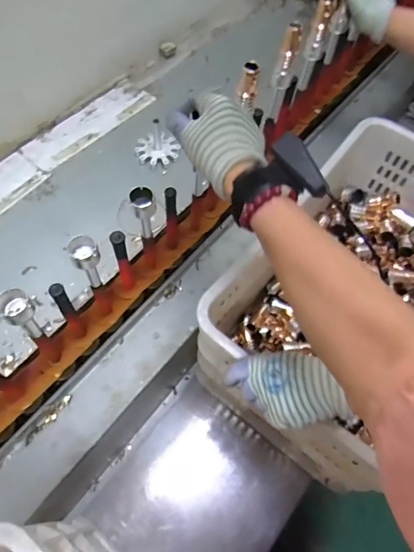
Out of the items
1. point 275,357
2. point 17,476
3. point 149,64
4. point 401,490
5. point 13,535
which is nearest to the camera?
point 401,490

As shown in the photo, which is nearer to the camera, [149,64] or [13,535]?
[13,535]

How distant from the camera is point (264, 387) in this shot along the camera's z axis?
1.474 ft

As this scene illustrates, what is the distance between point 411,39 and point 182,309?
63.9 cm

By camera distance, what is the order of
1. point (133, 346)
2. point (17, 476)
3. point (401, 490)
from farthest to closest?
point (133, 346), point (17, 476), point (401, 490)

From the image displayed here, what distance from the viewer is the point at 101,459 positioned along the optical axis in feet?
2.199

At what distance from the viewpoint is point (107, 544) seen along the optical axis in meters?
0.622

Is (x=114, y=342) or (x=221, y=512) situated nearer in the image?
(x=114, y=342)

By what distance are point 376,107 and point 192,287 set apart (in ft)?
2.063

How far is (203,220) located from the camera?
2.276 feet

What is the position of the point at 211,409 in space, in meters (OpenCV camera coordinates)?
(0.009, 0.252, 0.747)

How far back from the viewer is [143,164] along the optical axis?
2.520 feet

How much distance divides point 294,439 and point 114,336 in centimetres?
31.8

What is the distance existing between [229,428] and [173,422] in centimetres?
10.3

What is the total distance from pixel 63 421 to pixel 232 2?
3.526 ft

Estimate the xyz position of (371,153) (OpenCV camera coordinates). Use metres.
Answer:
(0.317, -0.236, 0.761)

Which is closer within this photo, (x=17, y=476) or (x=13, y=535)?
(x=13, y=535)

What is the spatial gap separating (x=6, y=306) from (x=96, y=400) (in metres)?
0.210

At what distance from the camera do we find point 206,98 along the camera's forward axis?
0.438m

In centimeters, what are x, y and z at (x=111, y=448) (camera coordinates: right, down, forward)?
(-16.4, 29.6, 68.1)

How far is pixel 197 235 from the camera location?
68.5cm

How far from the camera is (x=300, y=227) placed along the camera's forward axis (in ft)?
1.129

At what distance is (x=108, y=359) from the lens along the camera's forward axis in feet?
1.935
